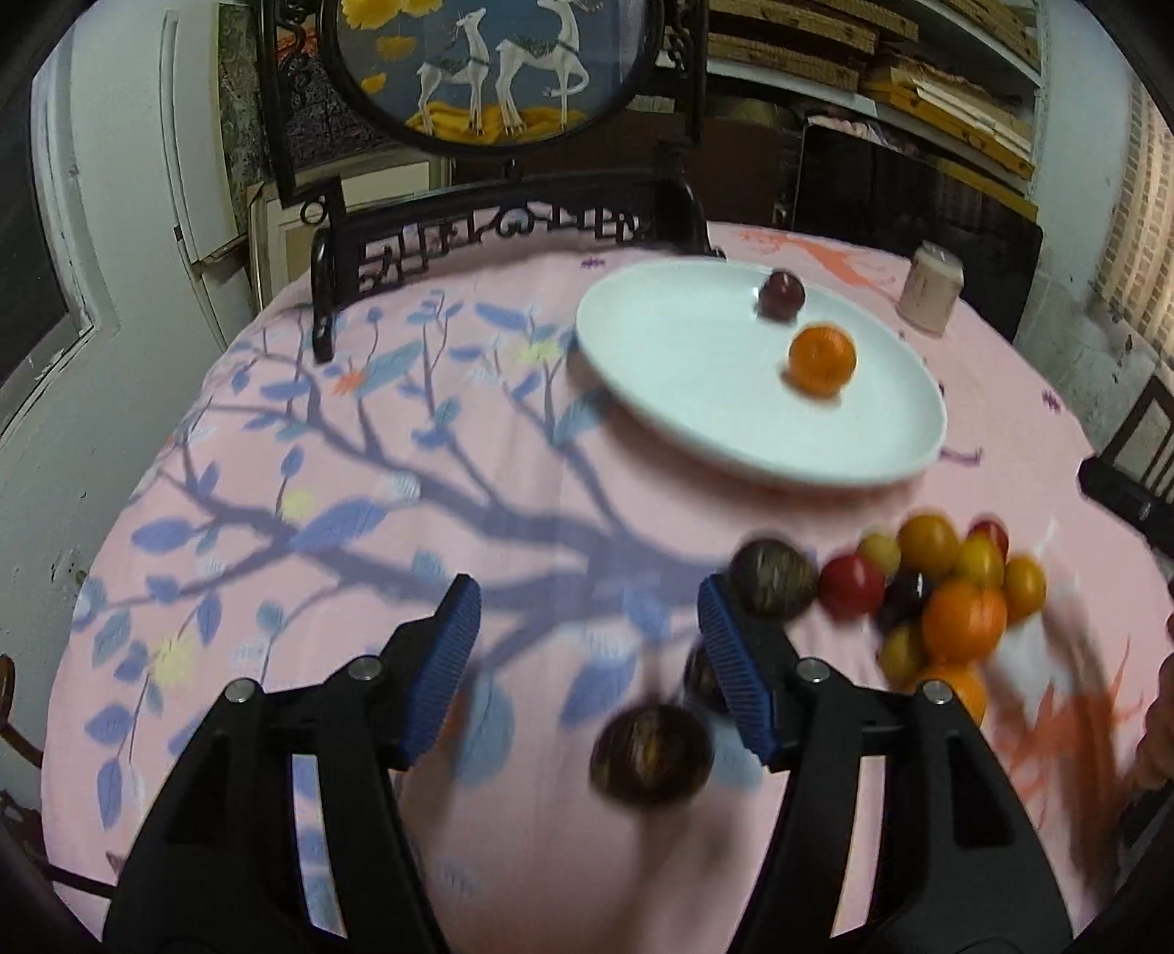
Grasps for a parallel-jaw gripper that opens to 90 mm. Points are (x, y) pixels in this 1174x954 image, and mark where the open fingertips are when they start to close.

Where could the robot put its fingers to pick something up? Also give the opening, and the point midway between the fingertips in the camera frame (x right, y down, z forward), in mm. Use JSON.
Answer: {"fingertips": [[602, 691], [704, 819]], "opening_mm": 61, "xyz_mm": [22, 100, 130]}

